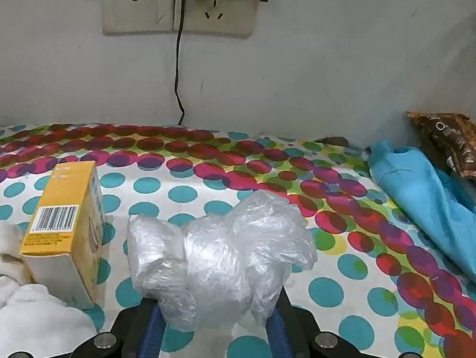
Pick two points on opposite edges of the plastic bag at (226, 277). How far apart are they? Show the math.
Physical size ~ 3.9 cm
Endpoints: (214, 214), (235, 322)
Apparent size = sqrt((235 - 214)**2 + (322 - 214)**2) = 110 px
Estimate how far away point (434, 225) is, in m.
0.21
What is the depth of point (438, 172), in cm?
28.1
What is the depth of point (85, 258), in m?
0.15
